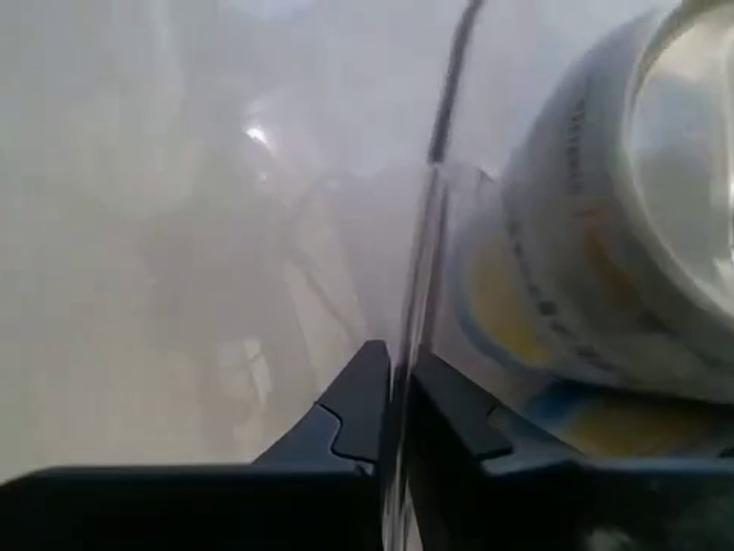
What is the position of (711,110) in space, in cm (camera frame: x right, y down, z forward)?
(5.2, -2.5, 7.6)

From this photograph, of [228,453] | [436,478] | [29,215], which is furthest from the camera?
[29,215]

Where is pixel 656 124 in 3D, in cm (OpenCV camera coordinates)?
(4.4, -2.3, 7.7)

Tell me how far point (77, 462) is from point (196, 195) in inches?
4.50

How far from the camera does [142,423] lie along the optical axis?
0.188 meters

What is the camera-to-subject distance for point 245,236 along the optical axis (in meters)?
0.199

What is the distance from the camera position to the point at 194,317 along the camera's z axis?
0.194 metres

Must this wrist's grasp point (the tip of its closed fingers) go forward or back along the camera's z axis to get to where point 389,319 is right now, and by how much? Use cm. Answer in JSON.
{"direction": "forward", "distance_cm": 8.2}

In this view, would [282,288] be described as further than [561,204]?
Yes

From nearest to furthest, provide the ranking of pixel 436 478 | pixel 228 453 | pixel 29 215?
pixel 436 478 < pixel 228 453 < pixel 29 215

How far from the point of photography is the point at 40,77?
8.55 inches

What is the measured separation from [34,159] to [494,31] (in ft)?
0.671

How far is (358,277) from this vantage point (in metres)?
0.195

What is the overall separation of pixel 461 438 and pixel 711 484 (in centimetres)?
3.1

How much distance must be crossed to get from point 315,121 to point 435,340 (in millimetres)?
101

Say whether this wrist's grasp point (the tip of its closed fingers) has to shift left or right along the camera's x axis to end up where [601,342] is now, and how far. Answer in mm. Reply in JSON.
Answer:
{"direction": "right", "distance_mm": 36}

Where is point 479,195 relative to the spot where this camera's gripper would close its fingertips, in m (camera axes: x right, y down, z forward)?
(0.037, -0.050, 0.087)

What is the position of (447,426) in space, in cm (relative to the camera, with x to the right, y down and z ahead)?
(1.1, 2.1, 6.9)

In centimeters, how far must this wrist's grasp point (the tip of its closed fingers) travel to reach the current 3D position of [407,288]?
8.6

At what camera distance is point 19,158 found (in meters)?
0.210

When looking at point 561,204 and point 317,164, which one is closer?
point 561,204

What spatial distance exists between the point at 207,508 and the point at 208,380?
163 mm

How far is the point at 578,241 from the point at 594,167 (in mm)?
12

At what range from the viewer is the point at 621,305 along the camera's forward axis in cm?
8.3

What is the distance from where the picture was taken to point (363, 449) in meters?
0.062

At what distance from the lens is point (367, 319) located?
7.55 inches

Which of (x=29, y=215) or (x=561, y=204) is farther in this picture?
(x=29, y=215)
